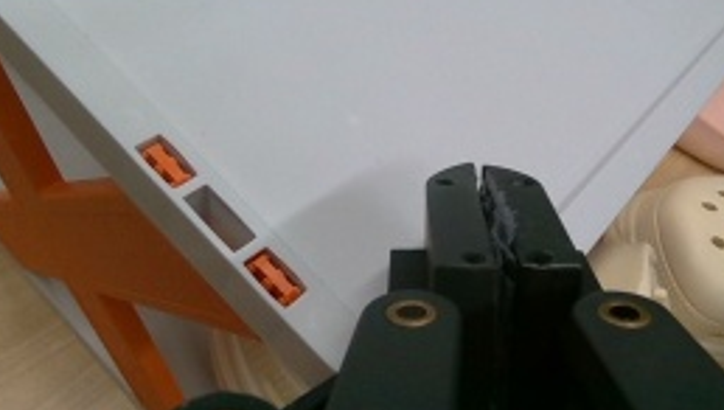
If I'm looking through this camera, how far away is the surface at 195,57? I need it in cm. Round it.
12 cm
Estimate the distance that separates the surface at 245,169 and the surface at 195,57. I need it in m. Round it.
0.03 m
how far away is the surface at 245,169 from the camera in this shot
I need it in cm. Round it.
11 cm
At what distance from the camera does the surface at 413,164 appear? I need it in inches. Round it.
5 in
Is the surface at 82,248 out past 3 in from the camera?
Yep
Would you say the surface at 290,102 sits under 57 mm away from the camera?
Nope
